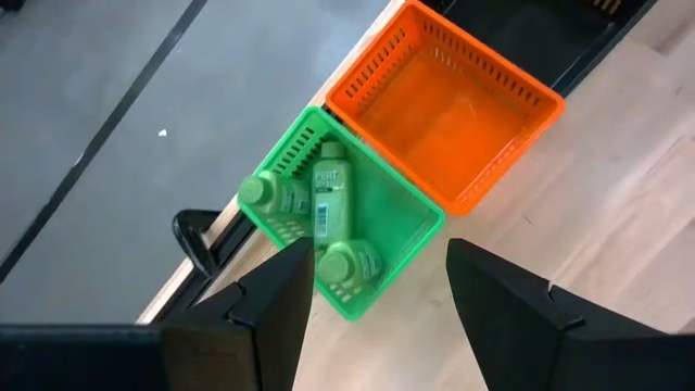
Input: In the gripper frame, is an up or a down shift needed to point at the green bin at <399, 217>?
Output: down
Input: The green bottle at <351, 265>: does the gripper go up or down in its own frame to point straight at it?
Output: down
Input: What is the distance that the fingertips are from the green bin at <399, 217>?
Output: 0.219 m
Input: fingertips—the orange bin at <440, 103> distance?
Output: 0.253 m
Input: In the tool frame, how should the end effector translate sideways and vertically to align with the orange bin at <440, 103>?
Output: 0.073 m to the right, then 0.027 m up
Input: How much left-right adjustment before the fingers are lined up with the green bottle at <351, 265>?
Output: 0.009 m to the left
